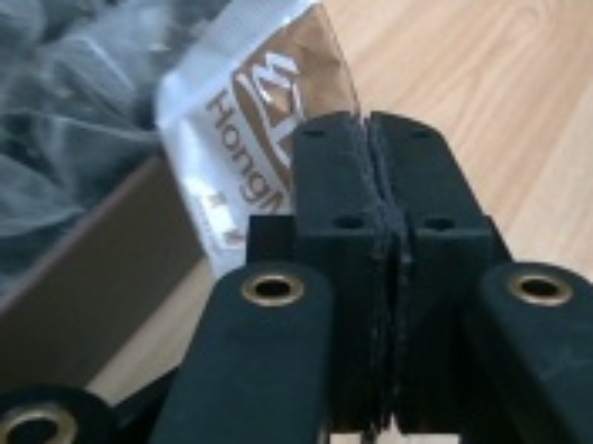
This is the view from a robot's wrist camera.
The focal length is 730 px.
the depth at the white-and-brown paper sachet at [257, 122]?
12.8 cm
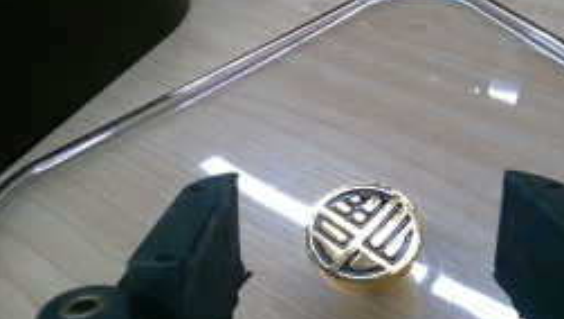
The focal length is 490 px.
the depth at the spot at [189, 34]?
26.7 cm
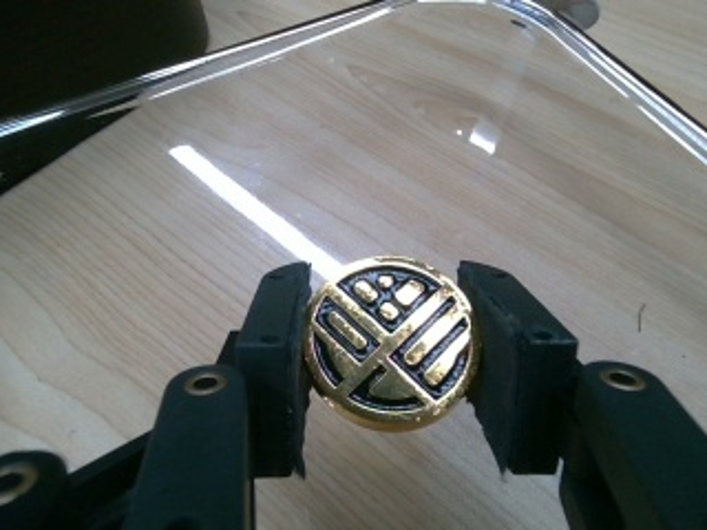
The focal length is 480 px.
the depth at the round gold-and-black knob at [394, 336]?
8.1 cm
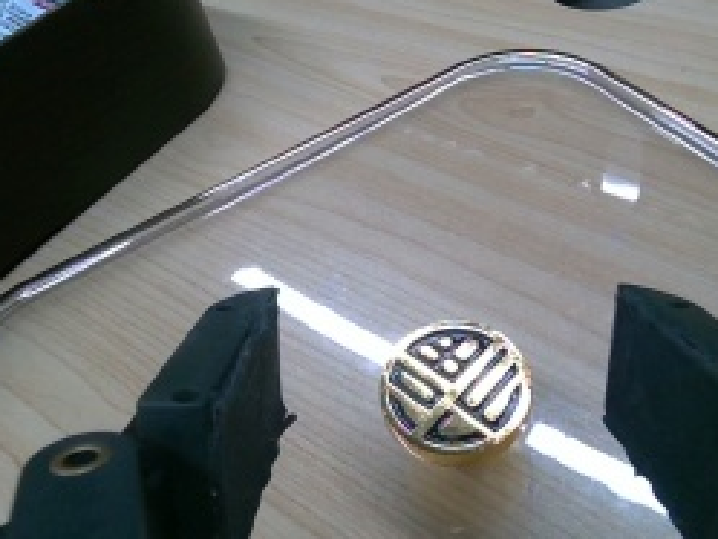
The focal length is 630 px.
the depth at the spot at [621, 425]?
9.6 cm
